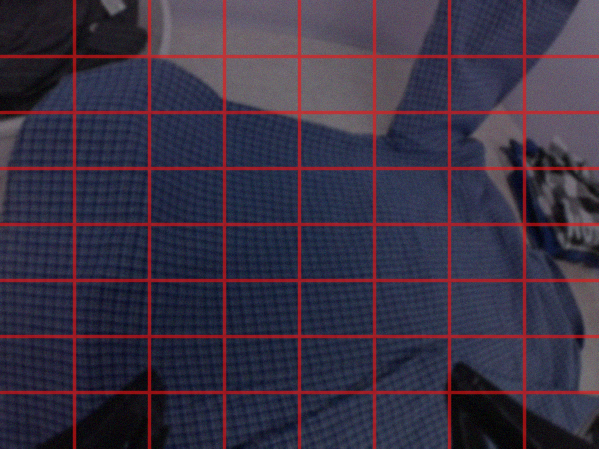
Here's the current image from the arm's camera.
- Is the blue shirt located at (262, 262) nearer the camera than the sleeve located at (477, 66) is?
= Yep.
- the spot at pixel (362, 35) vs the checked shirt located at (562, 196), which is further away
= spot at pixel (362, 35)
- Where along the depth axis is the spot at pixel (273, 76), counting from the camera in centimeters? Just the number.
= 39.7
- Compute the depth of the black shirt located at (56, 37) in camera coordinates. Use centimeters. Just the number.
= 25.6
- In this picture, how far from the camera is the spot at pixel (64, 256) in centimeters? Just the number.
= 18.1
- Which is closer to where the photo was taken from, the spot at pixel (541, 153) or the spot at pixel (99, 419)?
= spot at pixel (99, 419)
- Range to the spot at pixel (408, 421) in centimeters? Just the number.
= 22.4
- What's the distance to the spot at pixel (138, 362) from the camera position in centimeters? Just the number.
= 18.8
